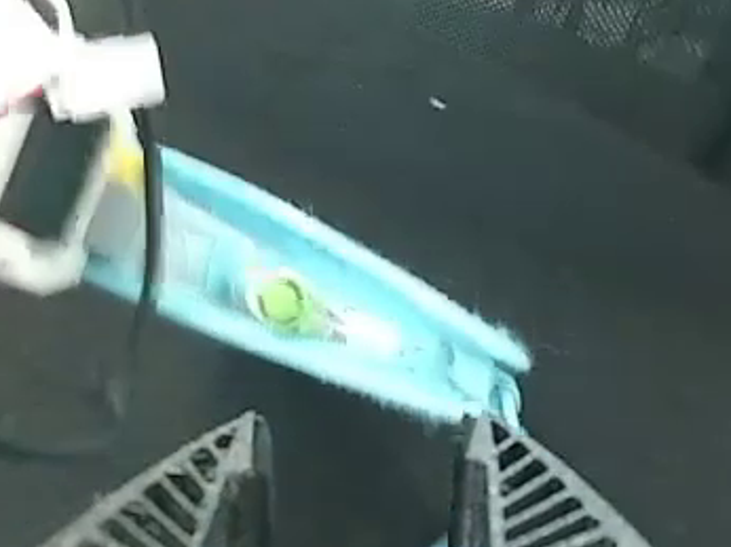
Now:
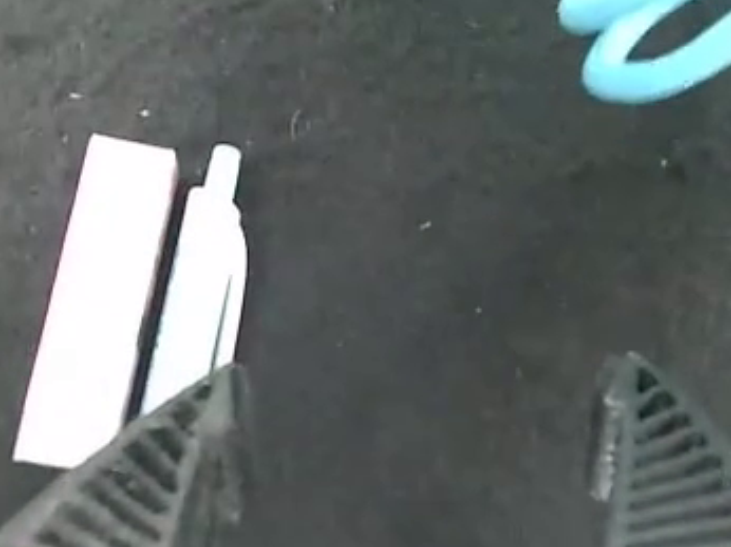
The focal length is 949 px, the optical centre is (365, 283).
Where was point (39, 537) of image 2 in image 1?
on the gripper
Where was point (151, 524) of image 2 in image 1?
on the gripper
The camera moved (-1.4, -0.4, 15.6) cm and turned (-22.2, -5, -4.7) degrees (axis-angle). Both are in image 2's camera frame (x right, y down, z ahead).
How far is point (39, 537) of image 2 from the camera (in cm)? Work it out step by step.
Same point in image 1: it moves with the camera, so can't triangulate
Estimated depth ≈ 9.9 cm
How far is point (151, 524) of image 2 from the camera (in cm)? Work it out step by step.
Same point in image 1: it moves with the camera, so can't triangulate
Estimated depth ≈ 10.3 cm
